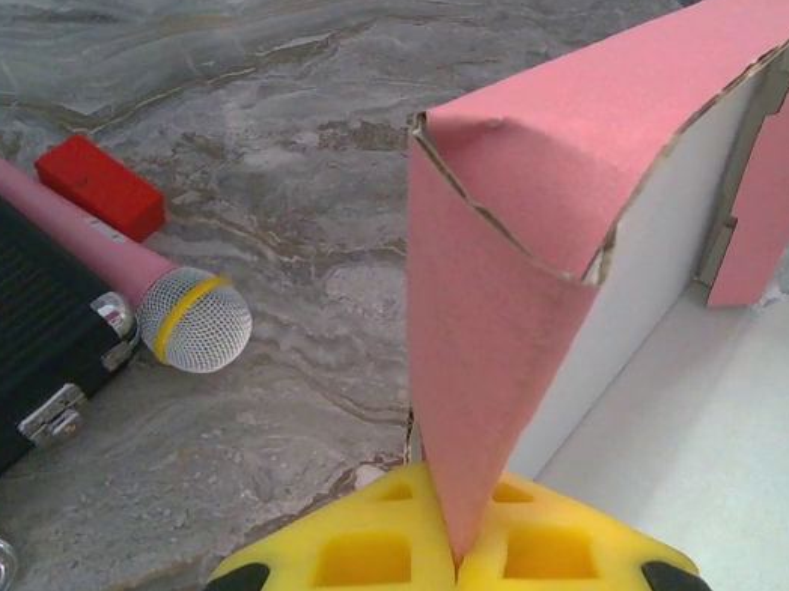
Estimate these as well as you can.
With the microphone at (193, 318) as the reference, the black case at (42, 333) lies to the left in the picture.
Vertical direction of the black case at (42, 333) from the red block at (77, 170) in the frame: down
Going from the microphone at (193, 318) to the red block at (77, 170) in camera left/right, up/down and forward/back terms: 7.7 cm left, 7.8 cm up and 3.3 cm forward.
